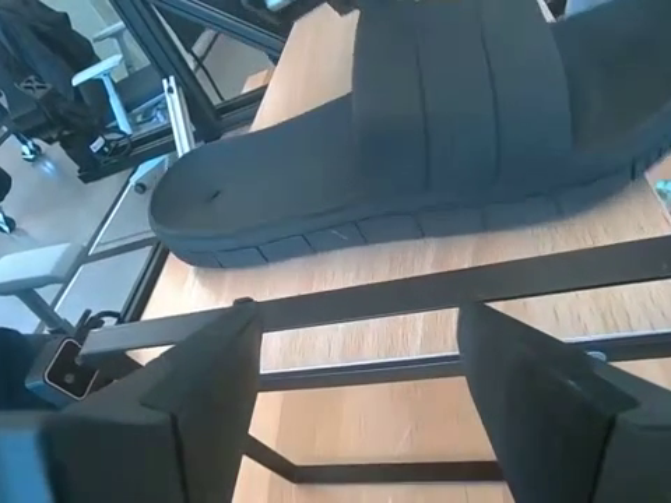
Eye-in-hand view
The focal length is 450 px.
Along the camera's viewing axis, pixel (200, 130) is 71.0 cm out.
Comparing pixel (236, 119) with pixel (509, 400), the nearer to the camera is pixel (509, 400).
As the crow flies, pixel (200, 130) to pixel (208, 67) is 10.2 cm.
Looking at pixel (242, 323) and pixel (208, 67), the camera sits closer to pixel (242, 323).
Seen from the camera, pixel (485, 322) lies at a depth of 9.6 cm.
